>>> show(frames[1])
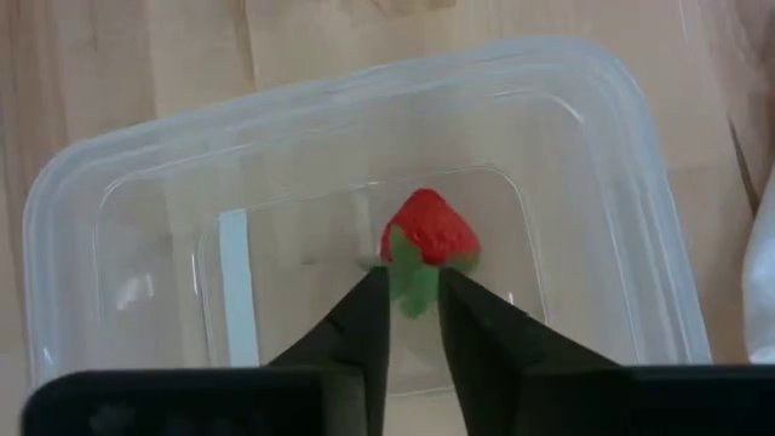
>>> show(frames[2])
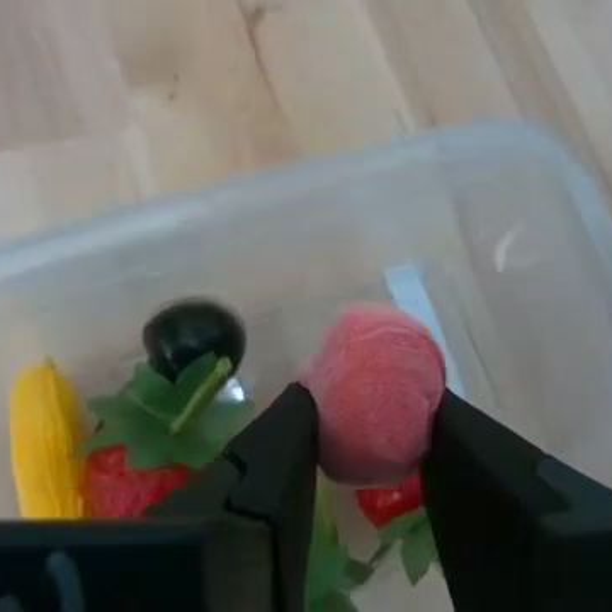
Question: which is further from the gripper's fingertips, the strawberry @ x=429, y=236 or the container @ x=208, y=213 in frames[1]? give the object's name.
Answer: the container

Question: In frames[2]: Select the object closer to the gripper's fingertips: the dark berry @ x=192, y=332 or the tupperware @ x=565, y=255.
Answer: the dark berry

